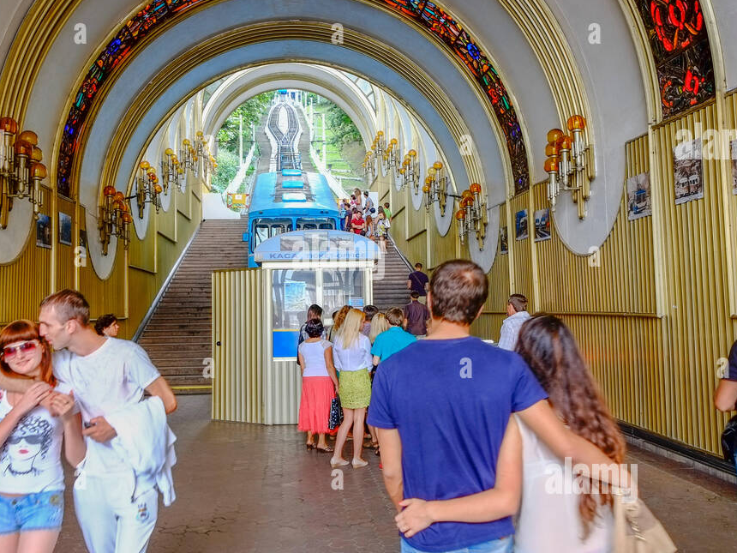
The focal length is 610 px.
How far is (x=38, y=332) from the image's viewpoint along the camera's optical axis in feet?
7.84

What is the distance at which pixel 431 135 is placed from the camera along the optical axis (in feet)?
47.2

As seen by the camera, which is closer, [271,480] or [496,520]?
[496,520]

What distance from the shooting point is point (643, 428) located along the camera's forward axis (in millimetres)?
7292

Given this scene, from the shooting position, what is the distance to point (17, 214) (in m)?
8.13

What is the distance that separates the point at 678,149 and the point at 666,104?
0.57 metres

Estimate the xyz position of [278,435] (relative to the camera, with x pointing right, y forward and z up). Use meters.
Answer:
(-1.21, 8.08, -2.14)

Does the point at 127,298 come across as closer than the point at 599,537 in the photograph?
No

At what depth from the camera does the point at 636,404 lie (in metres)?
7.45

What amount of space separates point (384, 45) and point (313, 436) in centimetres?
867

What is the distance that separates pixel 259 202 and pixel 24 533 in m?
23.4

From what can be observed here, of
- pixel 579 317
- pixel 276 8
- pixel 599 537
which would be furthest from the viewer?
pixel 276 8

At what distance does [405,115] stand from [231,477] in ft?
51.3

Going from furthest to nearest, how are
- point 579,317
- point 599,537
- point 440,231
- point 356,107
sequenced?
point 356,107 → point 440,231 → point 579,317 → point 599,537

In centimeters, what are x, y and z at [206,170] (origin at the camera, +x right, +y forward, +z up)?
(-689, 2566, 448)

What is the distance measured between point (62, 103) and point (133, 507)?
869 cm

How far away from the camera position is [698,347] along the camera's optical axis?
20.7ft

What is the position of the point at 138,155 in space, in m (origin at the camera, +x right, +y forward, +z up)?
(-5.28, 13.84, 2.76)

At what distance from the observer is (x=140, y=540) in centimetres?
238

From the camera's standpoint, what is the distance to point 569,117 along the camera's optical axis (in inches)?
334

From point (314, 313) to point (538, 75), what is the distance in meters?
5.07

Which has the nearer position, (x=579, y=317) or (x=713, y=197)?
(x=713, y=197)

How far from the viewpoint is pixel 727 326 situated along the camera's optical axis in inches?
232
